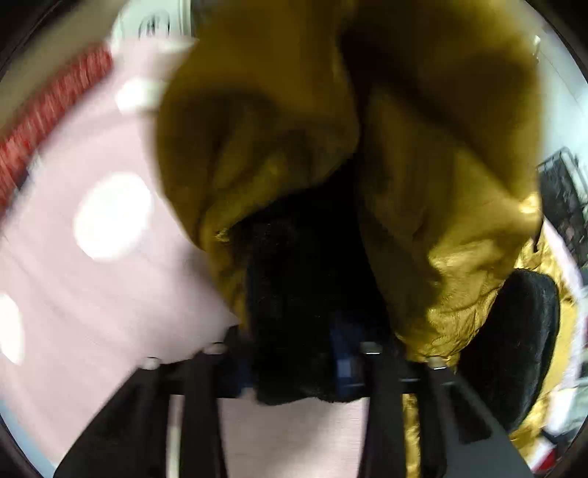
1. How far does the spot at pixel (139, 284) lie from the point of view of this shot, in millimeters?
That's 126 millimeters.
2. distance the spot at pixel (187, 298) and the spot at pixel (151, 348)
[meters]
Just about 0.044 meters.
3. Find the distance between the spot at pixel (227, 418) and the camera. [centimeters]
It's 11.0 centimeters away.
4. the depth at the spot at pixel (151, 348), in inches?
It's roughly 4.5 inches from the lens.
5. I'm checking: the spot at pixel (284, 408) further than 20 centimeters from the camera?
nope
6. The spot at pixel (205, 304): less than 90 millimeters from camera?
nope
